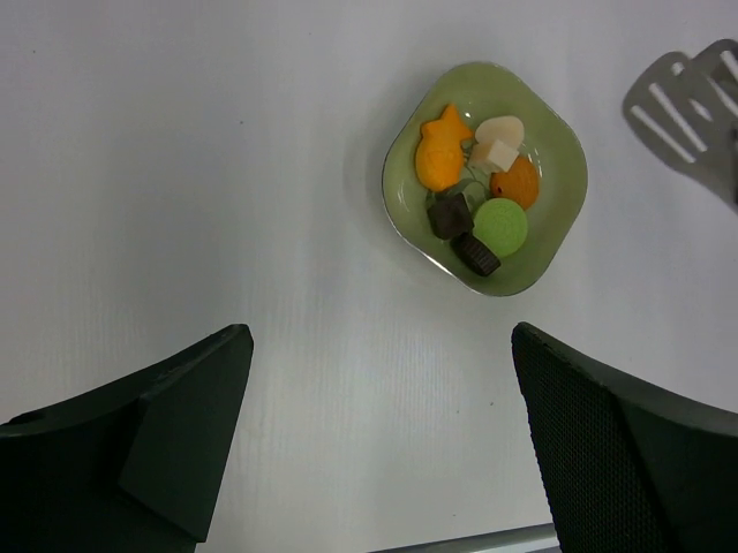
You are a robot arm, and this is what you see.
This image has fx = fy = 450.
If someone claimed the light green plate at [486, 91] is smaller than the green round at [501, 221], would they be in error?
yes
Would a computed width ratio of the green round at [501, 221] over the light green plate at [486, 91] above one be a mistake?
yes
Would panning the wrist camera slightly left bring the light green plate at [486, 91] nearer the image centre?
no
